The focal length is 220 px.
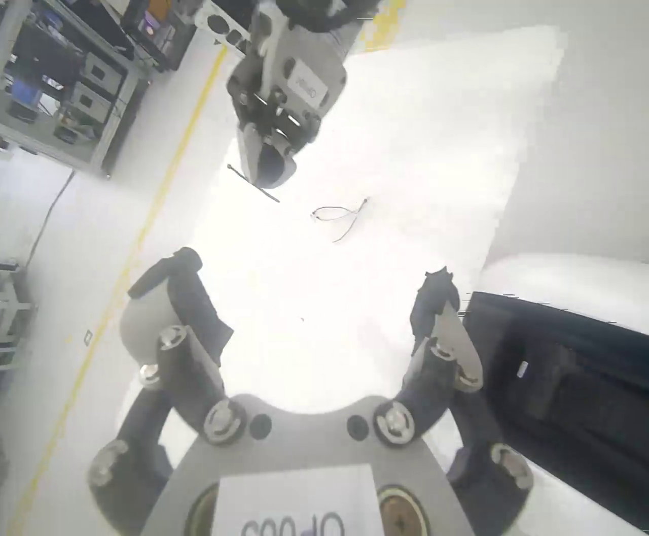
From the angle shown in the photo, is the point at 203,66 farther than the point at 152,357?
Yes

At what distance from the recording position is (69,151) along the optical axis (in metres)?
2.301

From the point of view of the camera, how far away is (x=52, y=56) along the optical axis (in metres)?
2.101

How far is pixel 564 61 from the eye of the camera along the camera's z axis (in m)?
0.294

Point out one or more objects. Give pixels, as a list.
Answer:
- straight black zip tie (269, 196)

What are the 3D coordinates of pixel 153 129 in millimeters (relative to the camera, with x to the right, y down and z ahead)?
(-1596, -1376, 2281)

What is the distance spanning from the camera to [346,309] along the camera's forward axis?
36.1 centimetres

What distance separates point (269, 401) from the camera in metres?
0.387

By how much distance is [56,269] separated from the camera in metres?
2.660

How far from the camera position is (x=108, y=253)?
2232 millimetres

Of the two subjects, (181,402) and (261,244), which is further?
(261,244)

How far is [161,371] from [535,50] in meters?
0.540

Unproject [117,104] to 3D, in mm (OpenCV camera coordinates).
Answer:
(-2072, -1716, 2406)

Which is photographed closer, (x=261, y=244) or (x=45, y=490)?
(x=261, y=244)

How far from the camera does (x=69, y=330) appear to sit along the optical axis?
7.442 ft

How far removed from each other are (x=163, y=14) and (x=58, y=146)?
1634mm

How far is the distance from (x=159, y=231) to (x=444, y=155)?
218.2cm

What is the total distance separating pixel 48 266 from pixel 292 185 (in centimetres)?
392.6
